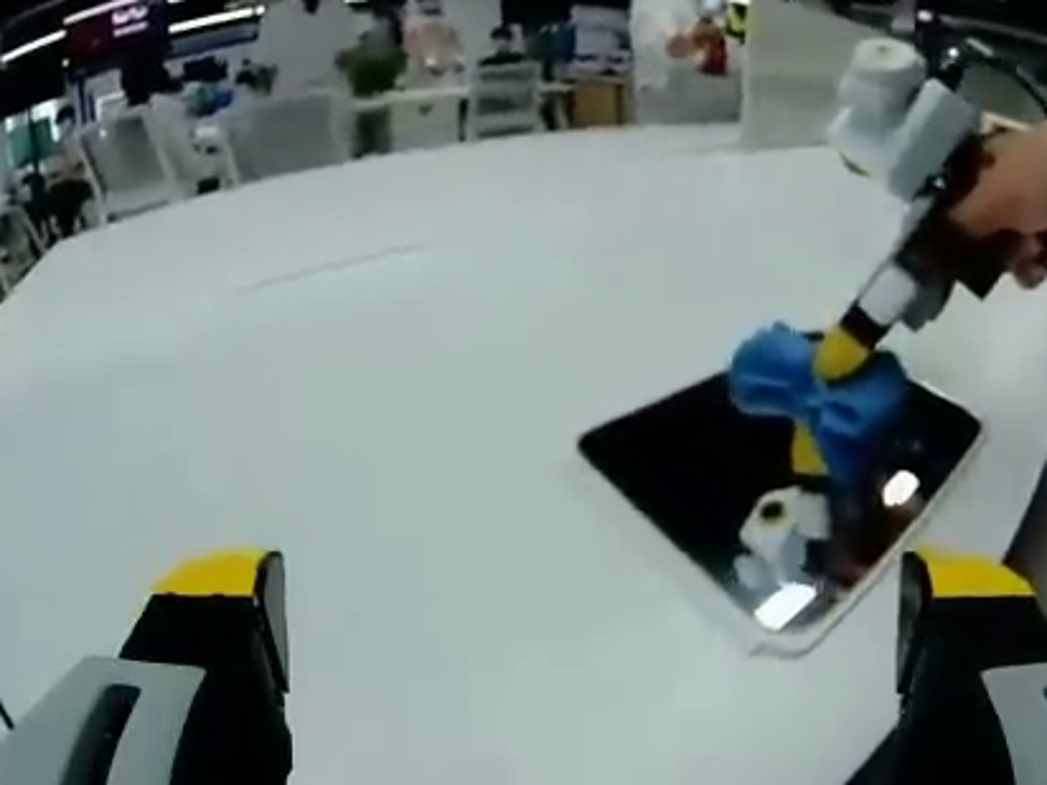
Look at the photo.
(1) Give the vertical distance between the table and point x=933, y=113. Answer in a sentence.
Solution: Measured up from the table, point x=933, y=113 is at 19.4 cm.
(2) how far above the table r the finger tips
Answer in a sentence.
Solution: The tool tip's height over the table is 10.0 cm.
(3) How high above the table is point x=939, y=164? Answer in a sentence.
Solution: Point x=939, y=164 is 16.9 cm above the table.
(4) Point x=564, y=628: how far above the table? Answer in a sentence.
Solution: Relative to the table, the height of point x=564, y=628 is 0.0 cm.
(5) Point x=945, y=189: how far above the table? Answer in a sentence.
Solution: Point x=945, y=189 is 15.7 cm above the table.
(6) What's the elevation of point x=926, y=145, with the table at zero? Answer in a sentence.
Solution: Relative to the table, the height of point x=926, y=145 is 17.7 cm.
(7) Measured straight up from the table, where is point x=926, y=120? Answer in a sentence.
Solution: Point x=926, y=120 is 19.0 cm above the table.
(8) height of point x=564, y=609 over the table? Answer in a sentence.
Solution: Point x=564, y=609 is 0.0 cm above the table.
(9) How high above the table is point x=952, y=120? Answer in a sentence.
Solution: Relative to the table, the height of point x=952, y=120 is 19.3 cm.
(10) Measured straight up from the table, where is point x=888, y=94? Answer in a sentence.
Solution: Relative to the table, the height of point x=888, y=94 is 19.8 cm.
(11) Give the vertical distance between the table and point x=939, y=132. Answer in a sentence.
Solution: Relative to the table, the height of point x=939, y=132 is 18.5 cm.
